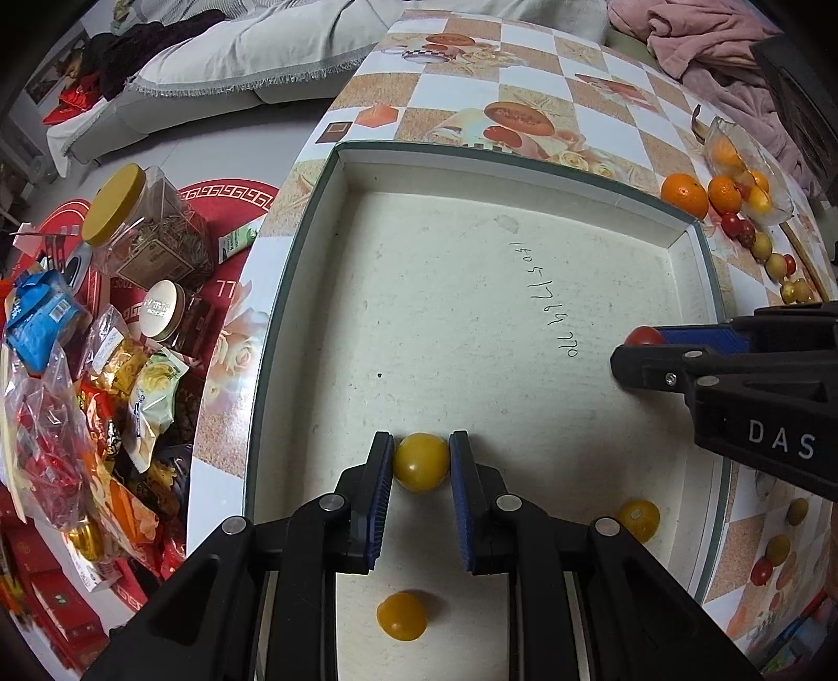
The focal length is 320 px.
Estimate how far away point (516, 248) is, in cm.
15.1
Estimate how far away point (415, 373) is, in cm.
13.7
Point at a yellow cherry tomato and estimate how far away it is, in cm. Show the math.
Position in the image: (420, 462)
Endpoints: (421, 432), (421, 493)
Span in the image = 493 - 432 = 61 px
Real span ~ 2.3 cm
Distance from the camera = focal length * real span / span in the image = 320 * 2.3 / 61 = 12.1 cm
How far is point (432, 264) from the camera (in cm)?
14.9
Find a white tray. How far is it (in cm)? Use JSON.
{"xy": [681, 246], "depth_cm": 14.3}
